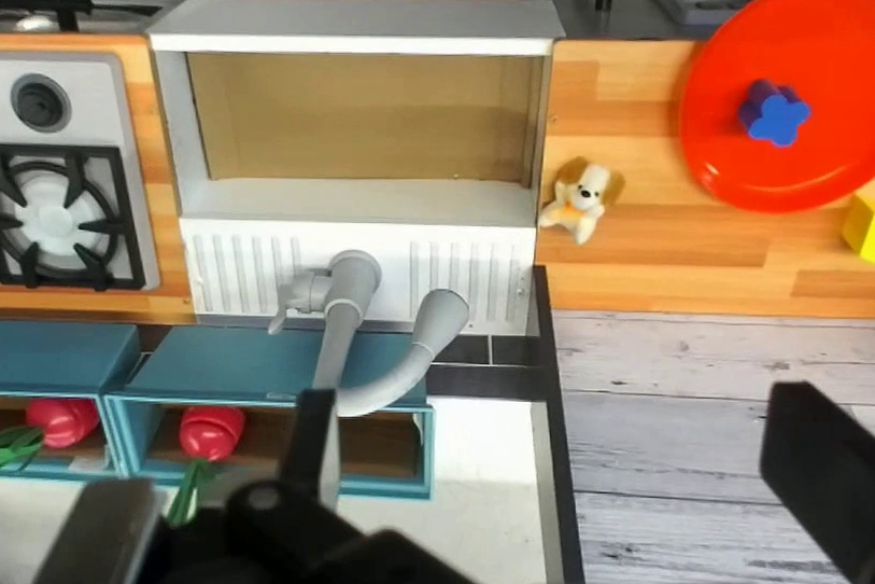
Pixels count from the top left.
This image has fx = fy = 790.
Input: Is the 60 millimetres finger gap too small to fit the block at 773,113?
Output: No.
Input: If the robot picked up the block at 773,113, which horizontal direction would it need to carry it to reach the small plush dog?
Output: Left.
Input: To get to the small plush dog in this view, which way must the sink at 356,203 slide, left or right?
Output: Right.
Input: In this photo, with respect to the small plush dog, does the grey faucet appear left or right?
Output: Left.
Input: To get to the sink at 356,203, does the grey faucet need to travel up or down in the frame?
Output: Up.
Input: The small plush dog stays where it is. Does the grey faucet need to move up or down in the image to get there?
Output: Up.
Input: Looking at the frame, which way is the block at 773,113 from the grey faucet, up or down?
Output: Up.
